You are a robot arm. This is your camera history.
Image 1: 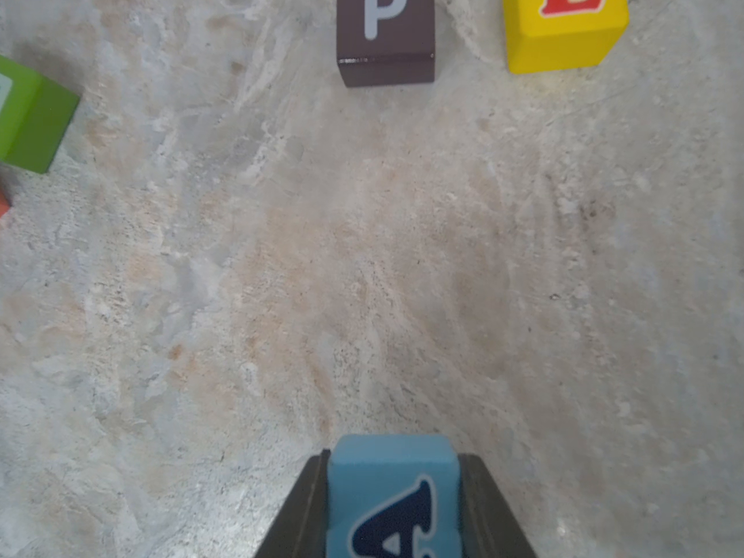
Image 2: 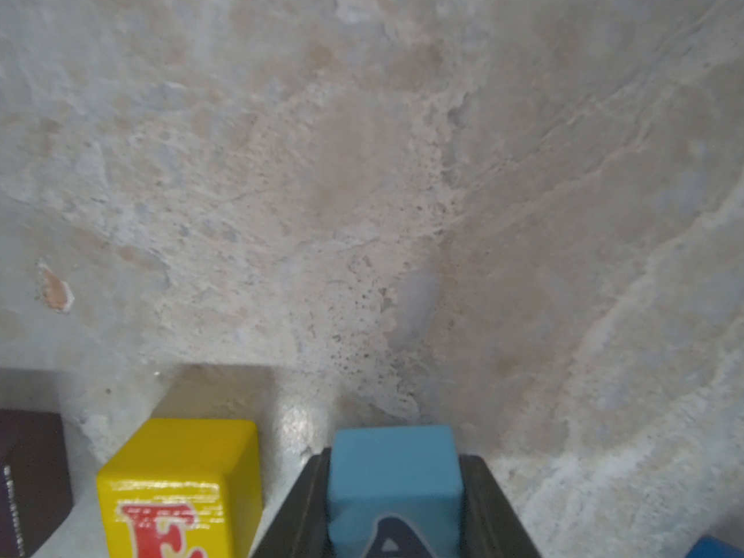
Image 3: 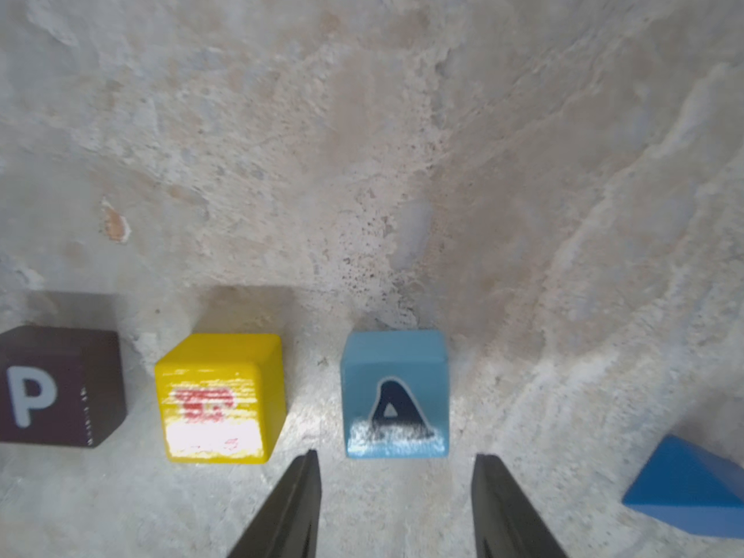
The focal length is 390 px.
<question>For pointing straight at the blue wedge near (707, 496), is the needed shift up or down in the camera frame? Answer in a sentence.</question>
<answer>As shown by the wrist cam, the gripper reaches the blue wedge near (707, 496) in aim by moving down.</answer>
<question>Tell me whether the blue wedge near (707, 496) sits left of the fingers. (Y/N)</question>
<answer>N.</answer>
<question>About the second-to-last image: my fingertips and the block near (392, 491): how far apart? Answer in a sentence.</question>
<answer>The Euclidean distance from the gripper fingertips to the block near (392, 491) is 1.2 cm.</answer>
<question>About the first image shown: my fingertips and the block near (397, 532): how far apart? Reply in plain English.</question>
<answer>Straight-line range from the fingertips to the block near (397, 532): 1.4 cm.</answer>
